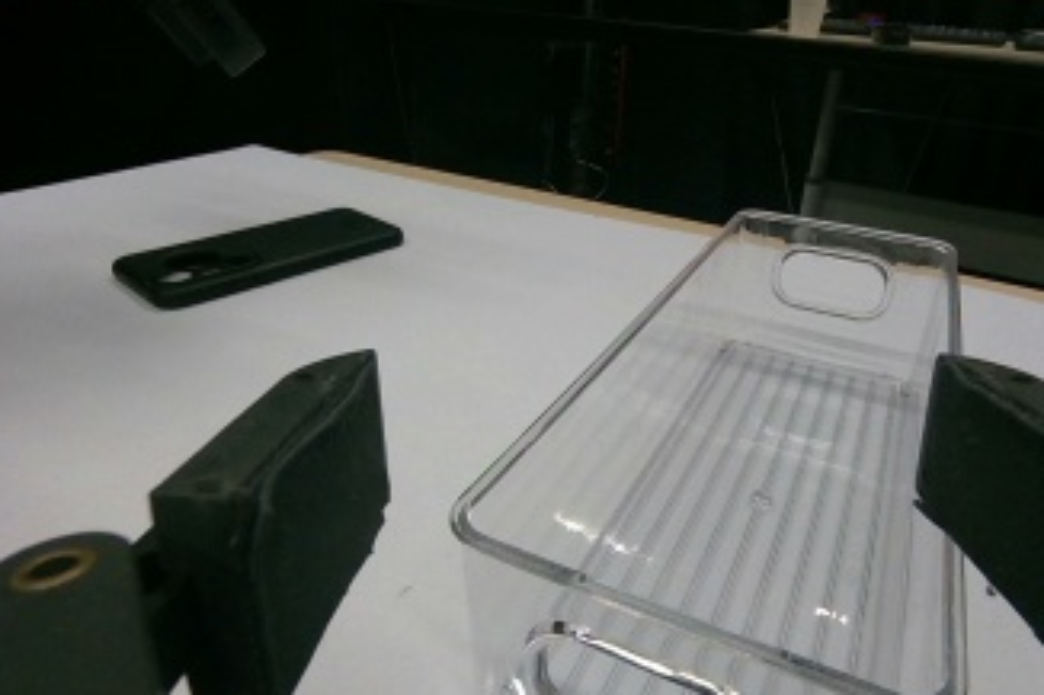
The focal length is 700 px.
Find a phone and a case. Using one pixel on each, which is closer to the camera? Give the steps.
Phone: at (184, 273), depth: about 40.2 cm
Case: at (715, 574), depth: about 22.8 cm
Comparison: 22.8 < 40.2
Answer: case
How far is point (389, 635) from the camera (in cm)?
20.3
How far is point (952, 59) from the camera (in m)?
1.013
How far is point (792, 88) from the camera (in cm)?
179.4
